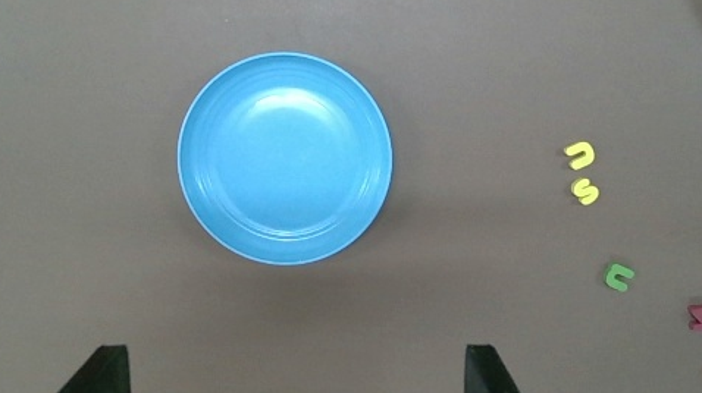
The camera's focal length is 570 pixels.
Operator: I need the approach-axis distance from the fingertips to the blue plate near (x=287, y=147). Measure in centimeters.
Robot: 38.1
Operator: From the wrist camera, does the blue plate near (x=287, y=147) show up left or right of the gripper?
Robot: left
